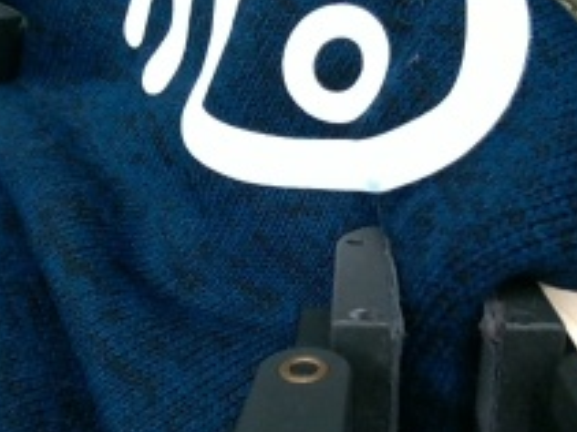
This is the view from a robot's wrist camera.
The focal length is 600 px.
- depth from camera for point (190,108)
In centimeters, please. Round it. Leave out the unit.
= 12
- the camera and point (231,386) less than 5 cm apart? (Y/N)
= N
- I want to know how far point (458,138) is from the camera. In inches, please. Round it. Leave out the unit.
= 3
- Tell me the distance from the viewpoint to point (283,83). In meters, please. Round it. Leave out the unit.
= 0.10
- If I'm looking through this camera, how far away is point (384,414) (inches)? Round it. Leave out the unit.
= 3
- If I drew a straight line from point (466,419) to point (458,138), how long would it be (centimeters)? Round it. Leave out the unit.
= 4
